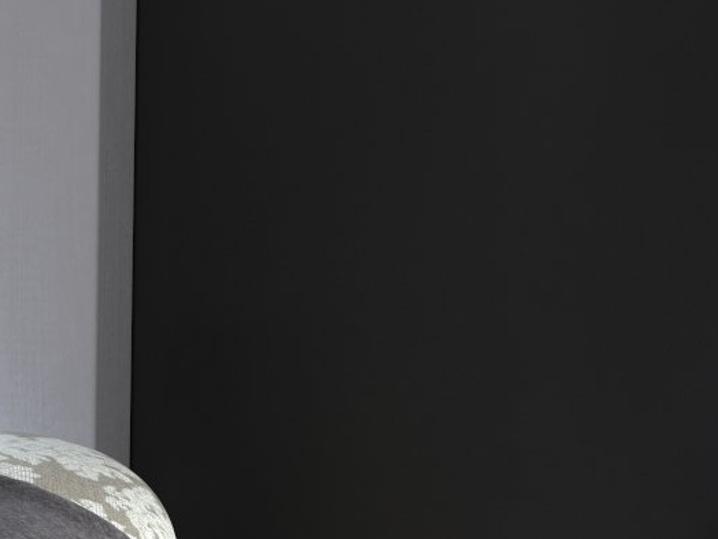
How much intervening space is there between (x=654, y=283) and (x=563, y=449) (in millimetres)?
266

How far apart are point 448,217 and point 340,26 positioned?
1.05ft

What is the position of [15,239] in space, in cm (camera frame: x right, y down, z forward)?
(-49, -4, 174)

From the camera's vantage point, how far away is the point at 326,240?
180 cm

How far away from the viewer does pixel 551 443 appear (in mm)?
1717

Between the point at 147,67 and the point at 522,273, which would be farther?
the point at 147,67

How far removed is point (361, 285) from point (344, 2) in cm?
41

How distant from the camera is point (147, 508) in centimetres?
94

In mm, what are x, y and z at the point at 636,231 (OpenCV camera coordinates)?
(389, -53, 1712)

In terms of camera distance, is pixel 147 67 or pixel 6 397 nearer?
pixel 6 397

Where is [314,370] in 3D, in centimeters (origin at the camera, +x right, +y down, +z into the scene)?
(-7, 15, 179)

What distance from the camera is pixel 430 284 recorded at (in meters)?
1.76

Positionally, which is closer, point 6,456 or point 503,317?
point 6,456

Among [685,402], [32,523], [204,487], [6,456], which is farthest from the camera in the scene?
[204,487]

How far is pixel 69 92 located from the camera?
5.69 feet

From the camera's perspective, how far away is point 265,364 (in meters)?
1.80

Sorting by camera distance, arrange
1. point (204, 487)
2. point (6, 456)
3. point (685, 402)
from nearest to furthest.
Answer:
point (6, 456), point (685, 402), point (204, 487)

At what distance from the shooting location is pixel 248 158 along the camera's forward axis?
1.82 metres

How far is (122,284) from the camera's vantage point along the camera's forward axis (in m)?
1.80

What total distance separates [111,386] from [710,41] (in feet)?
3.19

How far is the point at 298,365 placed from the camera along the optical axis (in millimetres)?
1794

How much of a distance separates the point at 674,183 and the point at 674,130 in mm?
72

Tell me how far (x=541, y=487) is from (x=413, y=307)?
1.05ft
